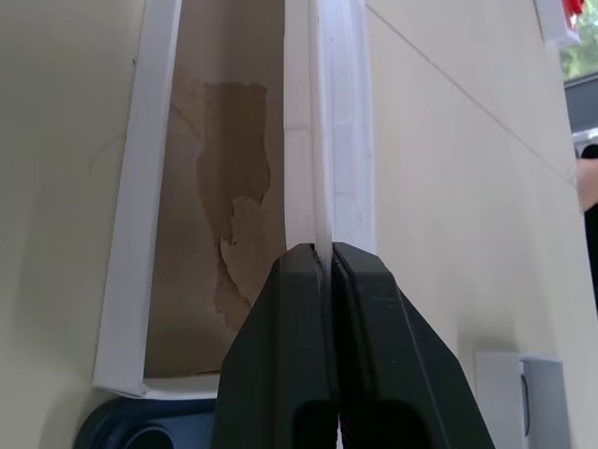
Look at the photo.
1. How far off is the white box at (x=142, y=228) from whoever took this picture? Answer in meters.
0.106 meters from the camera.
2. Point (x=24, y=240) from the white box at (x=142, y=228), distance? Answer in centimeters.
Somewhere around 2.4 centimeters.
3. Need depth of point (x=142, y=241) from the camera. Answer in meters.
It's 0.105 meters away.
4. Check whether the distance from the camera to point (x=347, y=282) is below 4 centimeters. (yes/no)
No.
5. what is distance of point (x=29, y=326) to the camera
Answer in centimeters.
Roughly 9.1 centimeters from the viewpoint.
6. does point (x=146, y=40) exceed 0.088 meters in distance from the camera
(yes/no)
Yes.
